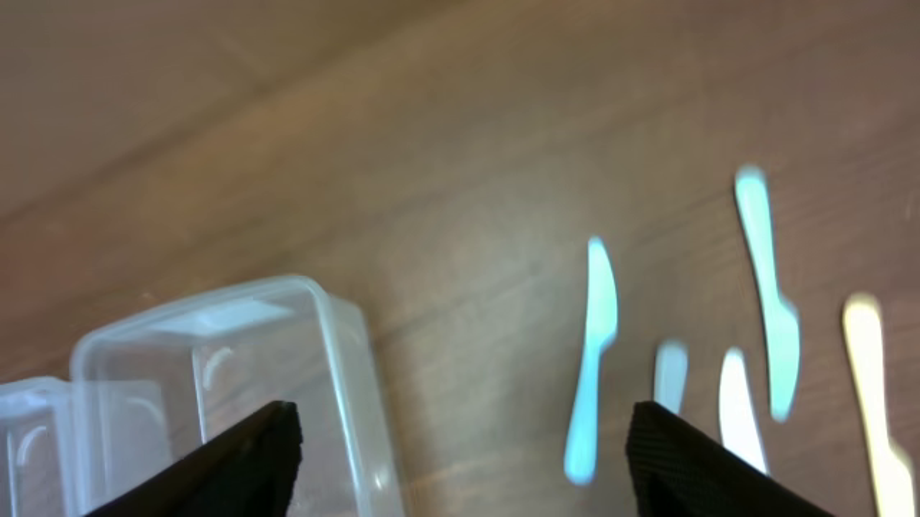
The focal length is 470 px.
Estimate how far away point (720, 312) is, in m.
0.336
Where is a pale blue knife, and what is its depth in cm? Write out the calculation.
Location: (781, 315)
Opposite edges: (752, 167), (791, 408)
Size in the image = sqrt((791 - 752)^2 + (408 - 167)^2) = 244 px
Real size: about 17.4 cm
Distance from the camera = focal length * real size / size in the image = 470 * 17.4 / 244 = 33.5 cm
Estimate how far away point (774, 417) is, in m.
0.318
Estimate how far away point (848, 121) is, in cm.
34.1
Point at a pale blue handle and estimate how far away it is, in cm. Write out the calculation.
Location: (582, 425)
Opposite edges: (578, 484), (587, 347)
Size in the image = sqrt((587 - 578)^2 + (484 - 347)^2) = 137 px
Real size: about 9.8 cm
Distance from the camera = focal length * real size / size in the image = 470 * 9.8 / 137 = 33.6 cm
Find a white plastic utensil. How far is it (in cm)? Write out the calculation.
Location: (601, 316)
Opposite edges: (580, 484), (606, 255)
Size in the image = sqrt((606 - 580)^2 + (484 - 255)^2) = 230 px
Real size: about 16.9 cm
Distance from the camera = focal length * real size / size in the image = 470 * 16.9 / 230 = 34.5 cm
